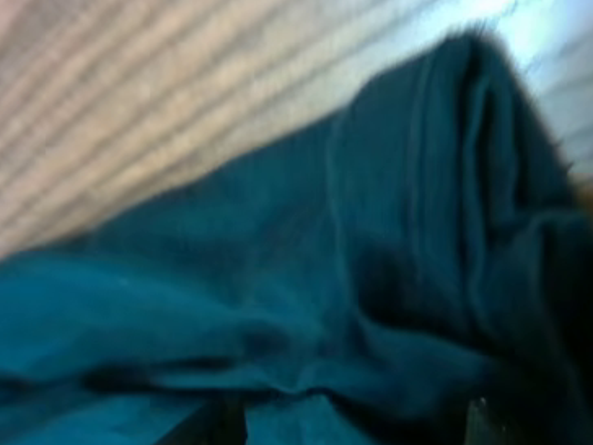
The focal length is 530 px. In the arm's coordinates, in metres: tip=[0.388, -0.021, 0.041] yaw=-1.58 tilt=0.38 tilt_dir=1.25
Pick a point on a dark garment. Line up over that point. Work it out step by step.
Dark garment: at (378, 277)
Spot straight below the gripper: (412, 325)
Offset right in the image ≈ -0.010 m
Offset up in the image ≈ 0.010 m
Image right, in the arm's axes = (cos(yaw), sin(yaw)) = (cos(-1.58), sin(-1.58)) = (-0.009, -1.000)
Image up, in the arm's axes = (-sin(yaw), cos(yaw)) = (1.000, -0.009)
Move = offset right × image right + offset up × image up = -0.010 × (-0.009, -1.000) + 0.010 × (1.000, -0.009) = (0.010, 0.010) m
New position = tip + move = (0.388, -0.021) + (0.010, 0.010) = (0.398, -0.011) m
Distance to move = √(0.010² + 0.010²) = 0.014 m
Lined up before the move (within 0.02 m)? 0.014 < 0.02, so yes
